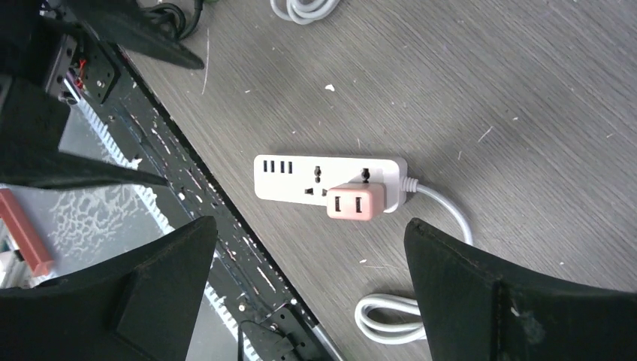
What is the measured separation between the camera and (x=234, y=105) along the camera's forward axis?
0.393 m

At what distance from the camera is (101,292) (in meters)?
0.072

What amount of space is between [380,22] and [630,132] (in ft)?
0.702

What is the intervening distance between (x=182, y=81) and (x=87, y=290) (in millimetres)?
413

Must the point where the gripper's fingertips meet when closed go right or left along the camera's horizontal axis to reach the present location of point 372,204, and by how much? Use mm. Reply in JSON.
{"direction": "right", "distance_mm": 48}

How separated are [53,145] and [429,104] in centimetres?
29.1

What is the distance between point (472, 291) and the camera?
0.085 metres

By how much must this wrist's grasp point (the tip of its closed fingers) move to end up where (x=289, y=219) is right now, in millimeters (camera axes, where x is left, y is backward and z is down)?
(26, -230, 22)

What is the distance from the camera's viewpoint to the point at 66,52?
21.6 cm

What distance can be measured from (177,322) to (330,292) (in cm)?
27.7

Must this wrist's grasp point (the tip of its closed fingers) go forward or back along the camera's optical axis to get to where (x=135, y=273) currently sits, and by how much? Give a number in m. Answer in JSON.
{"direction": "back", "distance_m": 0.064}

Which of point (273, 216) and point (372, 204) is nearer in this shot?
point (372, 204)

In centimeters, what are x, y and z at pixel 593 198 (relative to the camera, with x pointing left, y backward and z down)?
(-21.6, -24.8, 1.1)

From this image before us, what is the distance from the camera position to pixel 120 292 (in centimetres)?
7.9

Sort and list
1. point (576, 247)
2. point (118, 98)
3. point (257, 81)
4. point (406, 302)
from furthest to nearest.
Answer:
point (118, 98) → point (257, 81) → point (406, 302) → point (576, 247)

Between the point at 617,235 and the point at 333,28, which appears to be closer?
the point at 617,235

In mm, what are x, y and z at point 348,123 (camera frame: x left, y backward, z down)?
(-34, -331, -62)

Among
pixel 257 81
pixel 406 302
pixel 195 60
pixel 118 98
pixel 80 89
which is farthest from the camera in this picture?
pixel 80 89

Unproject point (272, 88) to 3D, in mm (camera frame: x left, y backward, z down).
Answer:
(48, -366, -108)

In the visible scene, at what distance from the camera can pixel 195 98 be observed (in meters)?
0.420

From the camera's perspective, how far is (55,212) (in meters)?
0.626

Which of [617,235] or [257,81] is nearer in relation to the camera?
[617,235]

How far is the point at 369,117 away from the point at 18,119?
10.36 inches

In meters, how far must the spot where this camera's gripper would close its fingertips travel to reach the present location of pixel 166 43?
0.158

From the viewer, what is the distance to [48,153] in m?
0.174

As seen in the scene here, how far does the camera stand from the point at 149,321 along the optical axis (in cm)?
9.2

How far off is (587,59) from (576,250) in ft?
0.481
